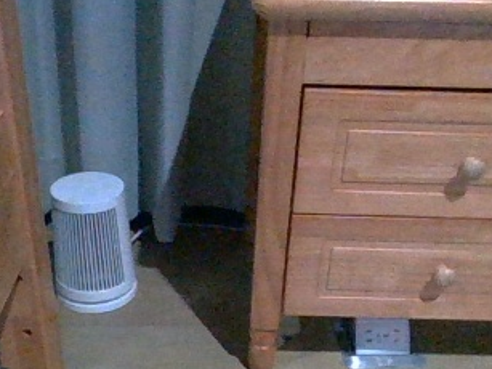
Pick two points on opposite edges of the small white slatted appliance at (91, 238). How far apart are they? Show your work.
True size ≈ 23.1 cm
Edges: (84, 172), (99, 312)
Size in pixels = √((99 − 84)² + (312 − 172)²) = 141 px
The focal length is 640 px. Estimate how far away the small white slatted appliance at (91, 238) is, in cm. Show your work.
Distance from the camera = focal length × true size / size in pixels = 640 × 23.1 / 141 = 104.9 cm
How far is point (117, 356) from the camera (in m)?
0.95
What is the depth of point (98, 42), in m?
0.99
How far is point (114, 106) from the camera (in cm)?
105.5
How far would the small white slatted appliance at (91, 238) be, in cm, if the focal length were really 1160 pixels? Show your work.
Distance from the camera = focal length × true size / size in pixels = 1160 × 23.1 / 141 = 190.0 cm
